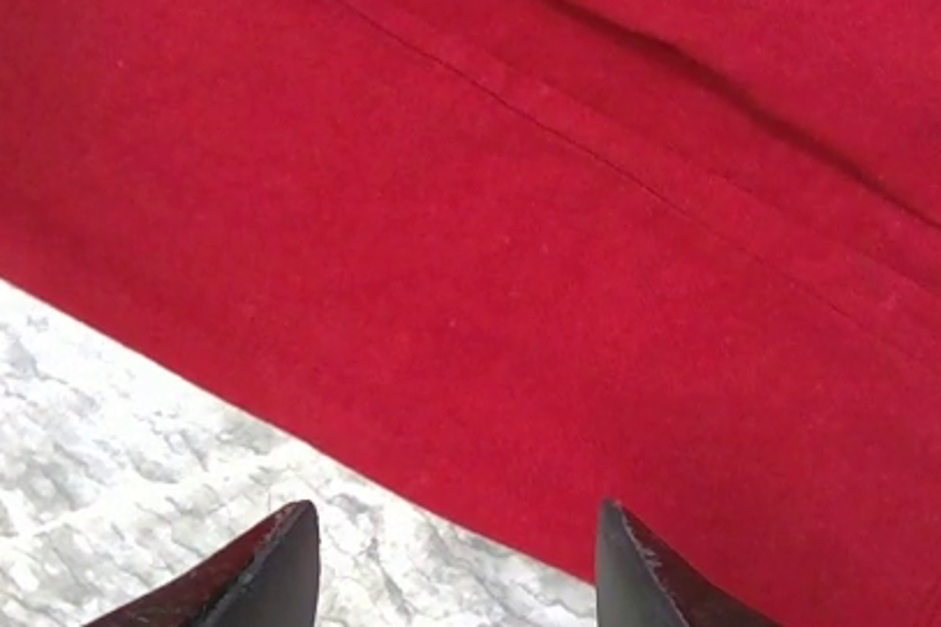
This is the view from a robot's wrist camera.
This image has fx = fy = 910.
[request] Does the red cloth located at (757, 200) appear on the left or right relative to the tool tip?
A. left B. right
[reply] B
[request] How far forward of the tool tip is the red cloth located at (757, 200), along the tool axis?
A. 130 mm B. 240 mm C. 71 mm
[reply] A
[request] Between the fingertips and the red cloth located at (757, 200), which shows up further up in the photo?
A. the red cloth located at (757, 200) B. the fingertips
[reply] A
